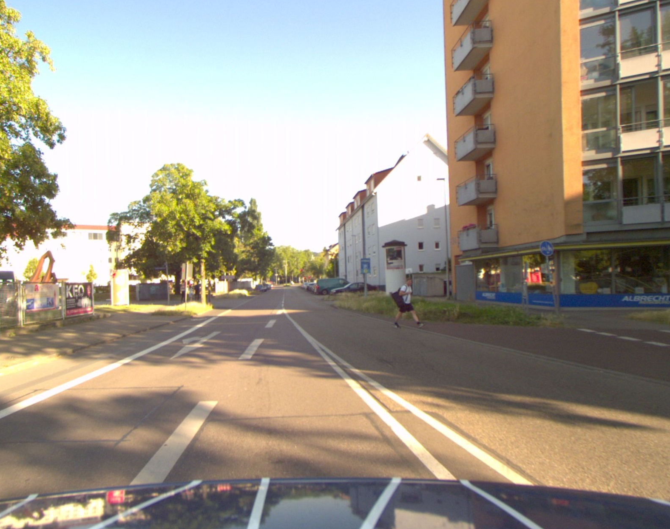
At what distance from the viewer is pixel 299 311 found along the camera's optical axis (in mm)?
22013

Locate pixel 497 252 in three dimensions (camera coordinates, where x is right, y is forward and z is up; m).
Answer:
(8.47, 23.29, 0.59)

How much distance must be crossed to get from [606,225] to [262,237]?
165ft

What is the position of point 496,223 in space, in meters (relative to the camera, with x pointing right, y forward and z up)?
(8.45, 23.42, 2.15)

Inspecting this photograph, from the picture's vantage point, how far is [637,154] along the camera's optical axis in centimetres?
1697

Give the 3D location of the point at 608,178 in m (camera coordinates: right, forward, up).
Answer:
(10.78, 18.40, 3.44)

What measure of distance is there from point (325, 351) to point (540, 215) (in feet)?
47.7

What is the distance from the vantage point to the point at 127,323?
16.1 meters

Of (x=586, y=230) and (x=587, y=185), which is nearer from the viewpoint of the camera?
(x=586, y=230)

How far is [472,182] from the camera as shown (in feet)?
78.1

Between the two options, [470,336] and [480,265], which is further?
[480,265]

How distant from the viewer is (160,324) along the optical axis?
1581 cm

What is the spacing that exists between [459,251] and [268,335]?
1903 cm

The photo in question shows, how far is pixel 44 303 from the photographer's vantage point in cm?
1297

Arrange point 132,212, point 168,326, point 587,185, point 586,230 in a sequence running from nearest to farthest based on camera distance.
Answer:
point 168,326, point 586,230, point 587,185, point 132,212

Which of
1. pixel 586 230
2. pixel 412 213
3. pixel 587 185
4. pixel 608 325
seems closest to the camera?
pixel 608 325

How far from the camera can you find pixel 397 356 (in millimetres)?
9139

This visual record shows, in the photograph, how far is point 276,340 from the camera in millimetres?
11298

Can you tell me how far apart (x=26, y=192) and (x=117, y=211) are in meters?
28.6

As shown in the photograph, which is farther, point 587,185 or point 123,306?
point 123,306

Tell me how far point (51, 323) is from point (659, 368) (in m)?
18.4

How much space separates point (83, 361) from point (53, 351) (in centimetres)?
159

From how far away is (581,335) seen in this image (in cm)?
1222
